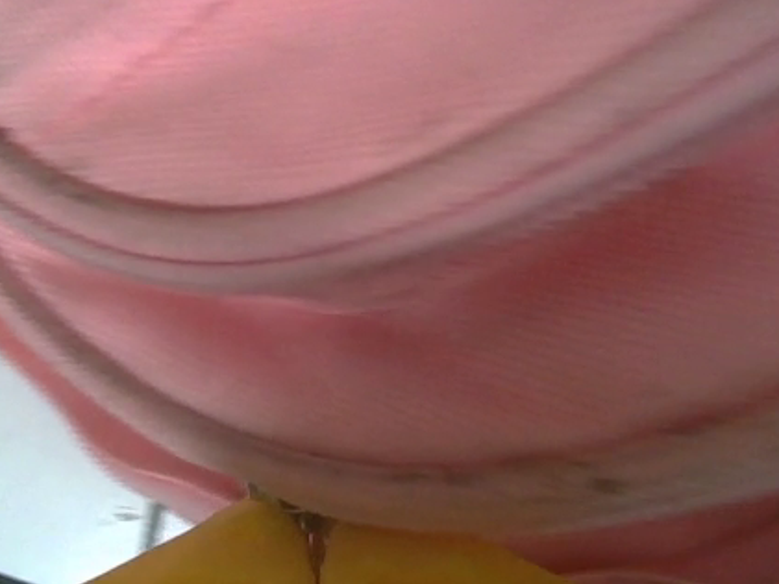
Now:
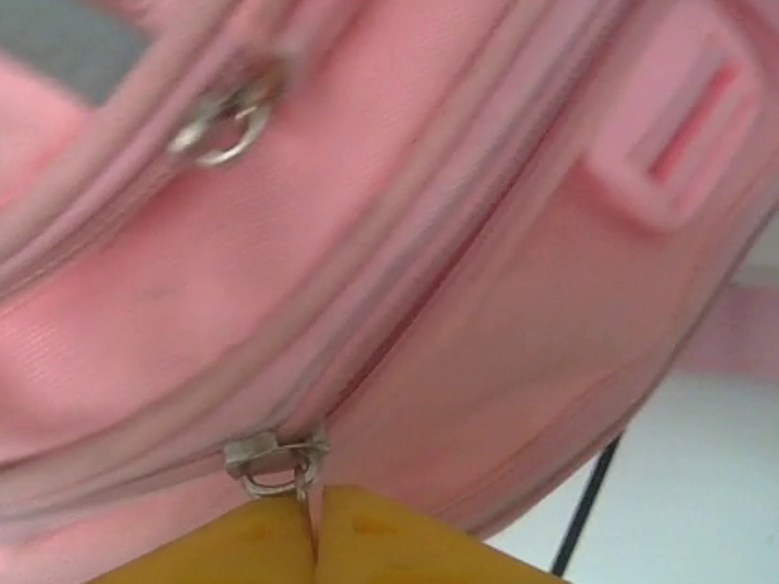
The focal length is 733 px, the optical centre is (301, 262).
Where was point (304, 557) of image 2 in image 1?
on the gripper
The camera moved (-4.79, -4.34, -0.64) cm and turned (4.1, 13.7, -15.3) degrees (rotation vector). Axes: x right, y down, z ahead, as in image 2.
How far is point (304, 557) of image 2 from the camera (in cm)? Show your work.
Match in image 1: it moves with the camera, so can't triangulate
Depth ~ 7.3 cm
